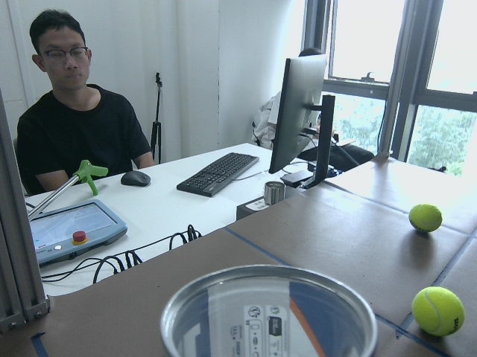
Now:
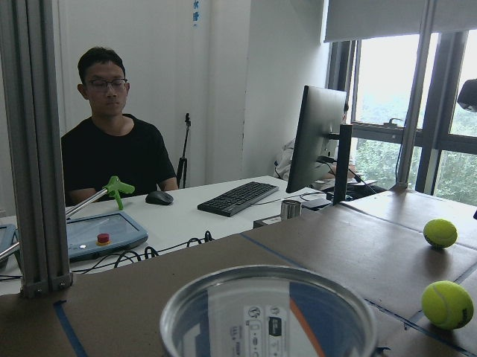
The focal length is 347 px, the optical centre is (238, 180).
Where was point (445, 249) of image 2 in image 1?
[430, 233]
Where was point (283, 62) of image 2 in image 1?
[258, 14]
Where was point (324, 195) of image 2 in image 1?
[305, 165]
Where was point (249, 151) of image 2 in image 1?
[225, 113]
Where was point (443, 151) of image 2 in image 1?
[419, 106]
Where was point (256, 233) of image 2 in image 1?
[242, 226]
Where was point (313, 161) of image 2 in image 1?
[295, 136]
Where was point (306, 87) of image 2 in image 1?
[288, 60]
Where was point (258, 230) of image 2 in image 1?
[244, 223]
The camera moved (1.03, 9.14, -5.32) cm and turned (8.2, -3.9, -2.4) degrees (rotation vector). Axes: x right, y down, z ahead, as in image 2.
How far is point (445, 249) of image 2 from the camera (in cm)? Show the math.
Match in image 1: (430, 233)
Lens distortion: small
With the camera's turn undone = (430, 233) rotated by (-8.2, 3.9, 2.4) degrees = (466, 298)
Shift in y = 298 - 249 = 49 px
Pixels from centre = 298 - 180 = 118 px
Depth = (focal length × move down - pixels from centre × move ahead) / shift = (347 × 9.14 - 118 × (-5.32)) / 49 = (3171.58 - (-627.76)) / 49 = 3799.34 / 49 = 77.5 cm
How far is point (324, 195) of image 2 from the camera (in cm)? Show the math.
Match in image 1: (305, 165)
Lens distortion: small
With the camera's turn undone = (305, 165) rotated by (-8.2, 3.9, 2.4) degrees = (330, 218)
Shift in y = 218 - 195 = 23 px
Pixels from centre = 218 - 180 = 38 px
Depth = (focal length × move down - pixels from centre × move ahead) / shift = (347 × 9.14 - 38 × (-5.32)) / 23 = (3171.58 - (-202.16)) / 23 = 3373.74 / 23 = 146.7 cm
